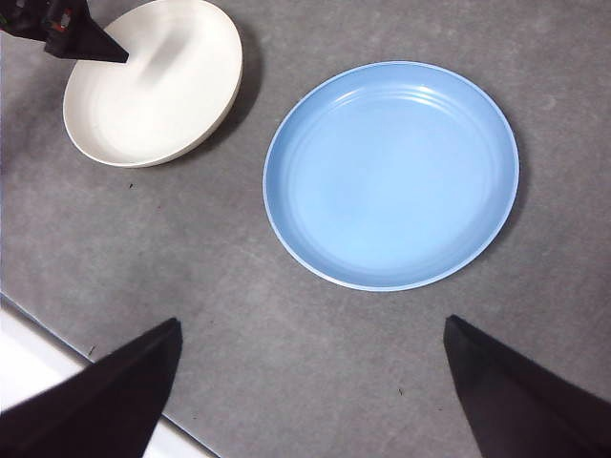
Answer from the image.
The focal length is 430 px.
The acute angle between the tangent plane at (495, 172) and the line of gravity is 54 deg.
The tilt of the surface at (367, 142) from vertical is 87 deg.
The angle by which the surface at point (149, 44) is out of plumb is 79 deg.
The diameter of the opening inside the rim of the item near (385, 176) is 19.1 centimeters.
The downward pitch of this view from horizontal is 66 deg.
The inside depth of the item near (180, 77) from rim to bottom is 1.8 centimeters.
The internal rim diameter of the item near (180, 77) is 18.1 centimeters.
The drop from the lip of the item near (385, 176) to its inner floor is 1.9 centimeters.
